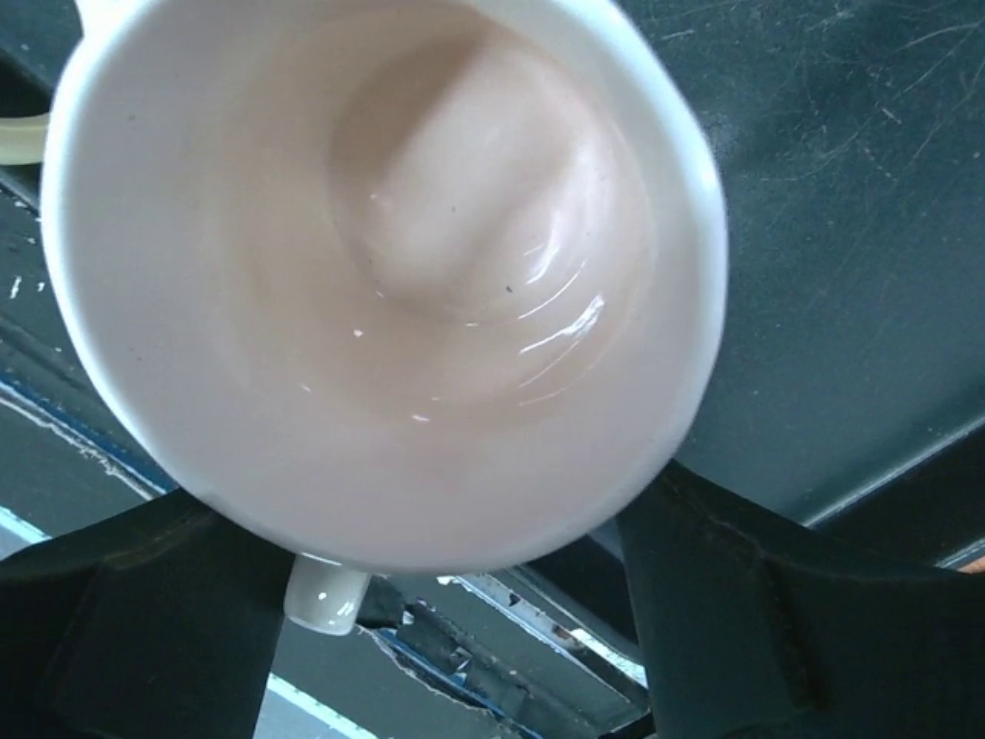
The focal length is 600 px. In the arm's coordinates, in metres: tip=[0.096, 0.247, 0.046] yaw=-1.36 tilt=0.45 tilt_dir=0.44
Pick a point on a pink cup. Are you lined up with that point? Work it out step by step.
Pink cup: pixel (385, 247)
Going straight down, the gripper lands at: (478, 385)
Gap right in the picture ≈ -0.016 m
Gap up in the picture ≈ 0.048 m
Picture right, in the arm's axes = (cos(yaw), sin(yaw)) = (cos(-1.36), sin(-1.36)) = (0.209, -0.978)
Picture up, in the arm's axes = (-sin(yaw), cos(yaw)) = (0.978, 0.209)
Move = gap right × picture right + gap up × picture up = -0.016 × (0.209, -0.978) + 0.048 × (0.978, 0.209) = (0.044, 0.026) m
New position = tip + move = (0.096, 0.247) + (0.044, 0.026) = (0.140, 0.273) m
Length of the move = √(0.044² + 0.026²) = 0.051 m
Lined up (within 0.02 m)? 0.051 ≥ 0.02, so no
